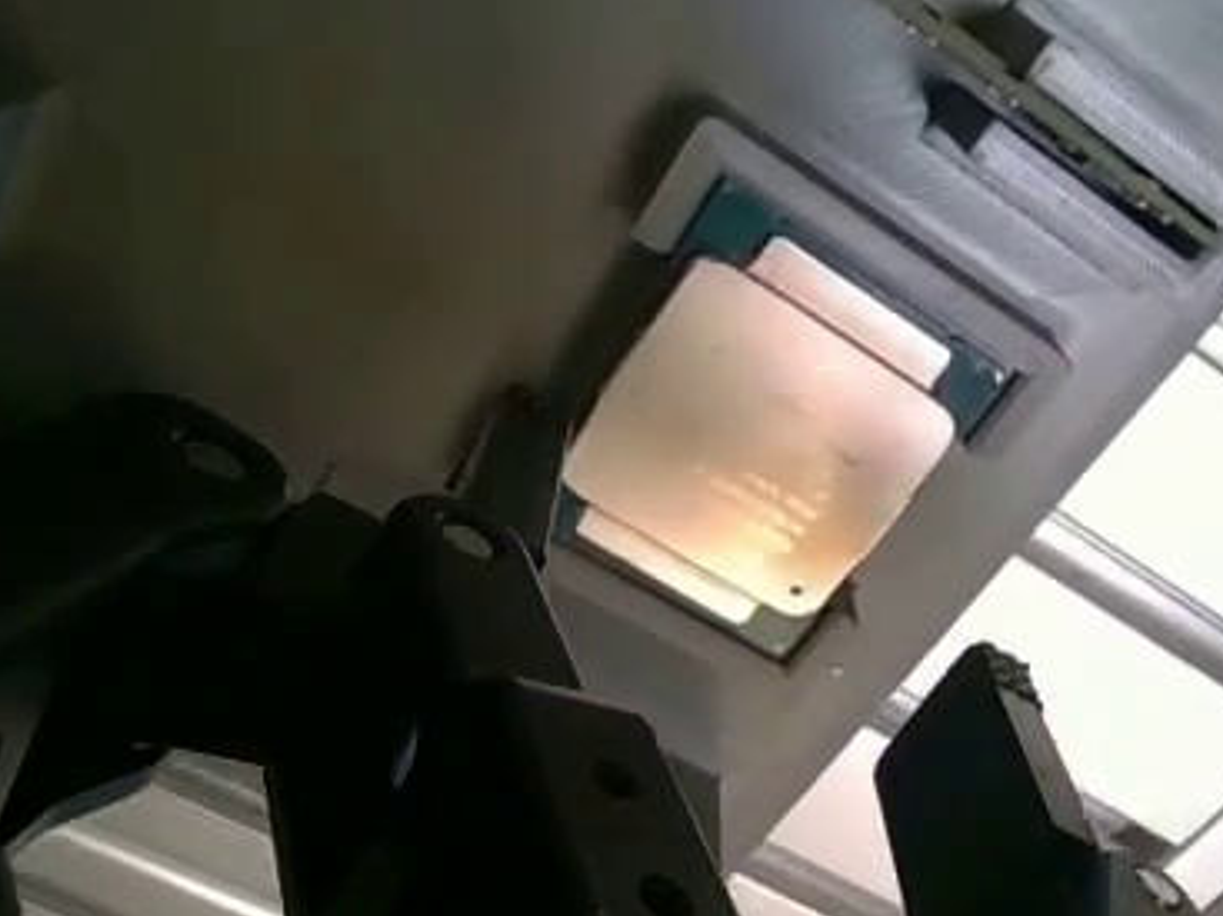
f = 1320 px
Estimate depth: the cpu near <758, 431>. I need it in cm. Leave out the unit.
17.2
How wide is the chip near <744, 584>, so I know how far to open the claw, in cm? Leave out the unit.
4.2
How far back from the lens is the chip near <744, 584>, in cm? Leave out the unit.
18.5
